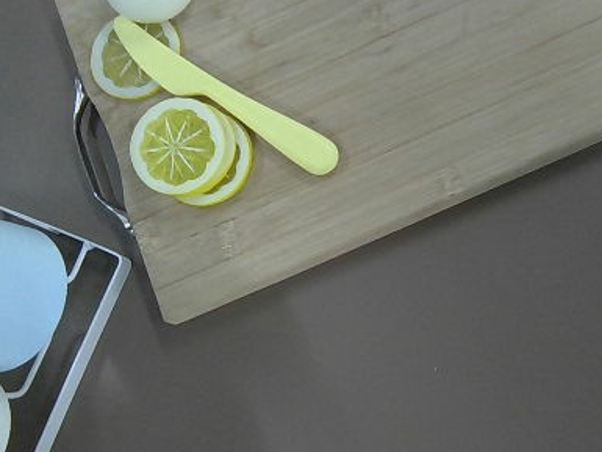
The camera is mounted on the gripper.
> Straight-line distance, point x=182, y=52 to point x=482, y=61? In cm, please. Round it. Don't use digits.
eighteen centimetres
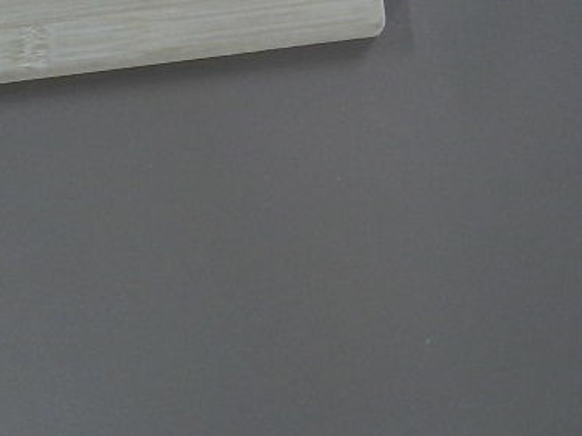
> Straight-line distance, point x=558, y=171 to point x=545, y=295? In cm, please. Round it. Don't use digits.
five centimetres
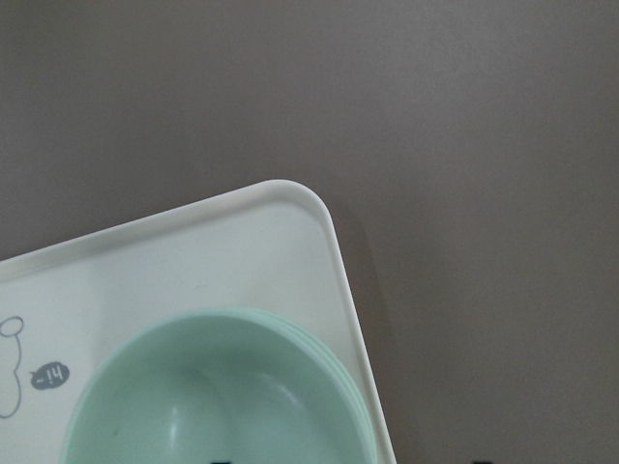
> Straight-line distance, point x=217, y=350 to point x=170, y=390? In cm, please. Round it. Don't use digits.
three centimetres
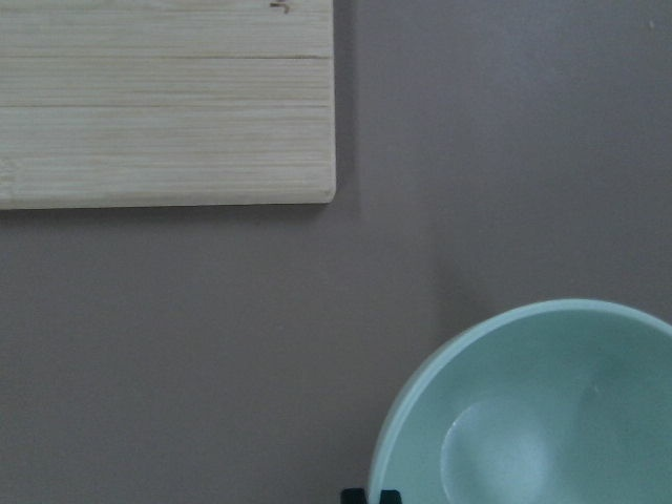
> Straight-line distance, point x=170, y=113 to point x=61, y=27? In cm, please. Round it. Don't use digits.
six centimetres
